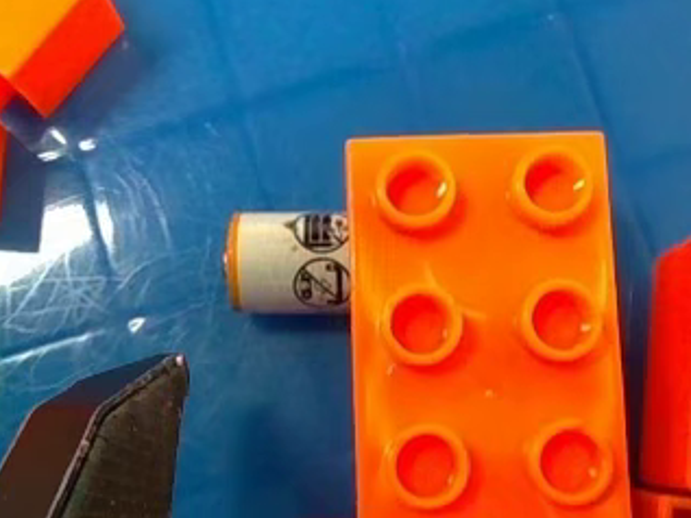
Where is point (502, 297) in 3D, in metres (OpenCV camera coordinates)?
(0.017, 0.004, 0.096)

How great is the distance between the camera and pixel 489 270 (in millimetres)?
97

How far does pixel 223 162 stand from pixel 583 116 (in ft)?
0.178

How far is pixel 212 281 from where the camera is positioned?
0.125m

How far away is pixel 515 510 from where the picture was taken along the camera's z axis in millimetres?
91

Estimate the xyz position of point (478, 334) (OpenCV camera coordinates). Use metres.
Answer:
(0.015, 0.008, 0.095)

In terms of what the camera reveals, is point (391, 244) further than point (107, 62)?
No

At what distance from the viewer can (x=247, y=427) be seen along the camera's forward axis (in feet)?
0.390

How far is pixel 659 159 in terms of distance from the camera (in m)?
0.130

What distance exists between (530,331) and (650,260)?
0.041m

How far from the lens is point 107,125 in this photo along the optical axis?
130 millimetres

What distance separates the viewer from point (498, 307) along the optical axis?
96 millimetres

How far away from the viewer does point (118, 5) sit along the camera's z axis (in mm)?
135

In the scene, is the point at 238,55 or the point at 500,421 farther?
the point at 238,55

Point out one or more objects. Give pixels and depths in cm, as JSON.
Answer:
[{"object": "large orange brick", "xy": [478, 399], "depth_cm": 9.4}, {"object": "batteries", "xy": [286, 262], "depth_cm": 11.3}]

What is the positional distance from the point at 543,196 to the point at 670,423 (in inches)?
1.29

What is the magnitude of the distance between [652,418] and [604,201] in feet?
0.105
